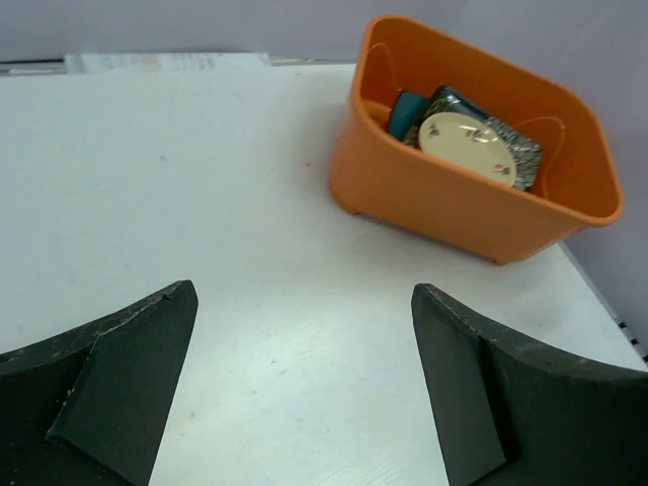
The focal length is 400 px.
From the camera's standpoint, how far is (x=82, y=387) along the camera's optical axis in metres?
0.081

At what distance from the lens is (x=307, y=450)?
412 millimetres

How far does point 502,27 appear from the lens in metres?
0.751

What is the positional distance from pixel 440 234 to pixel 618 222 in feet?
1.101

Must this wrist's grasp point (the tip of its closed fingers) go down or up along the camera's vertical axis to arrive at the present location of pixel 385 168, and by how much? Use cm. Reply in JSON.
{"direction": "up", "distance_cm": 10.9}

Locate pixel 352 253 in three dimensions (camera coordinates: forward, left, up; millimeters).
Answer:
(549, -50, -9)

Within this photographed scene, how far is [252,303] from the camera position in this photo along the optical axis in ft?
1.549

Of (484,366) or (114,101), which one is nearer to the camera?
(484,366)

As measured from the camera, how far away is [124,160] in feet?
1.684

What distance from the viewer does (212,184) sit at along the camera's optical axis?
53.5 centimetres

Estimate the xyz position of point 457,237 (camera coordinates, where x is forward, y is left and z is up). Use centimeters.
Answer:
(57.1, -20.2, 1.3)

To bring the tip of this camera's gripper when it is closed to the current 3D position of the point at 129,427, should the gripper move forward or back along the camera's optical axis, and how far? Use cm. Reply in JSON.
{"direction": "back", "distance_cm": 5.0}

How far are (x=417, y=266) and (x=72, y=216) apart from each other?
448 mm

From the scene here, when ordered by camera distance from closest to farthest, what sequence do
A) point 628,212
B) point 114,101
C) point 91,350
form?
point 91,350, point 114,101, point 628,212

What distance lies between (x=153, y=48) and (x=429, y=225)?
515mm

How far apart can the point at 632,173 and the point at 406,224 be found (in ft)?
1.264

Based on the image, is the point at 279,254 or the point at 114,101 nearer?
the point at 279,254

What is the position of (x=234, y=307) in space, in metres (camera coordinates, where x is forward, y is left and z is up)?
(0.464, 0.096, -0.070)

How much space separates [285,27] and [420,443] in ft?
2.238

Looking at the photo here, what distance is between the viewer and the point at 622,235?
2.145ft

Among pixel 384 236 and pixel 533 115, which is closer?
pixel 384 236

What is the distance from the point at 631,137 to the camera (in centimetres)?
61.3

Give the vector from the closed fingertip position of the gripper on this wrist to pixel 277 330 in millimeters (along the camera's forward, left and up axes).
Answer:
(316, 40, -81)

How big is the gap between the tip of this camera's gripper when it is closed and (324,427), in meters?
0.331

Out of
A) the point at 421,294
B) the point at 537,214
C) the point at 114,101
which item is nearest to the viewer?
the point at 421,294

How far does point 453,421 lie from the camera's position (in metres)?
0.104

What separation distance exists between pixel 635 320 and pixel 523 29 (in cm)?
54.7
